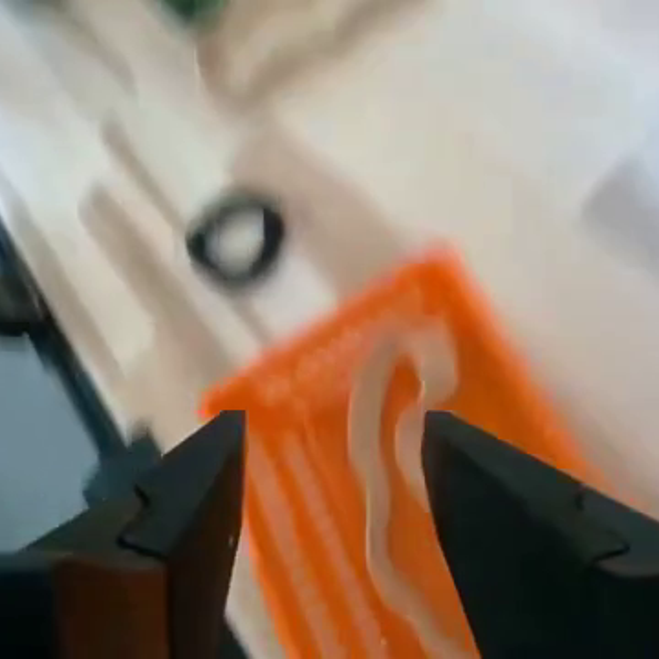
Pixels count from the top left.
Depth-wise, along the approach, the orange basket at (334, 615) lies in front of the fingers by 72 millimeters.
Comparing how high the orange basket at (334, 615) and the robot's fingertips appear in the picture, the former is lower.
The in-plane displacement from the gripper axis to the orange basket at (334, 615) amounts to 10 millimeters to the right and 118 millimeters down.
